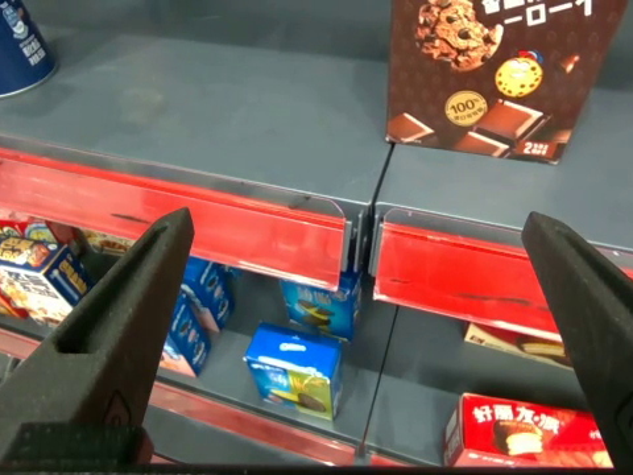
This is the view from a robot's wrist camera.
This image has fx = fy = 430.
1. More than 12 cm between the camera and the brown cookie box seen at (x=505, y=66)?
yes
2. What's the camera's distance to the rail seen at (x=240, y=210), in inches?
9.3 in
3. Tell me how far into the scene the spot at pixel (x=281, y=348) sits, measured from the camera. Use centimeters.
46.5 cm
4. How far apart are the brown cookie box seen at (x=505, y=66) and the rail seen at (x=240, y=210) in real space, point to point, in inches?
5.9 in
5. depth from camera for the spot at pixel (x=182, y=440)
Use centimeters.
62.3 cm
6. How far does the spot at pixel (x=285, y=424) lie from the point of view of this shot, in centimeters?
51.0 cm
